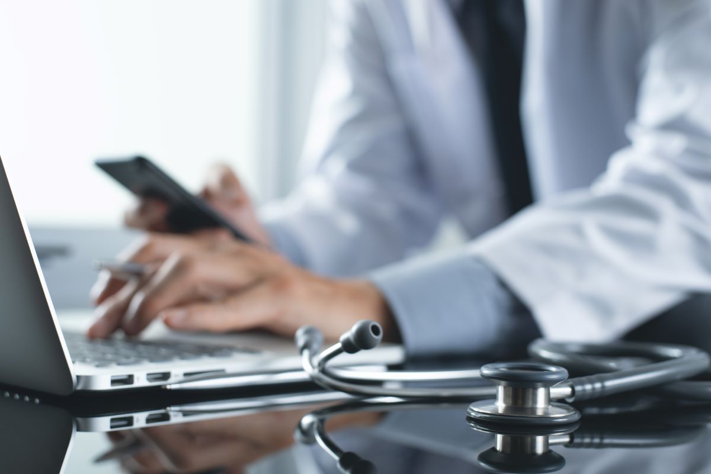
Q1. Estimate the actual length of the stethoscope chest piece. Use inches.
A1. 1.7

Q2. checking depth order, the laptop keyboard or the pen nearer the camera?
A2. laptop keyboard

Q3. how wide would u say the pen is
Use inches.
A3. 0.3

Q4. Estimate how far from the lens the stethoscope chest piece is. Use inches.
A4. 16.3

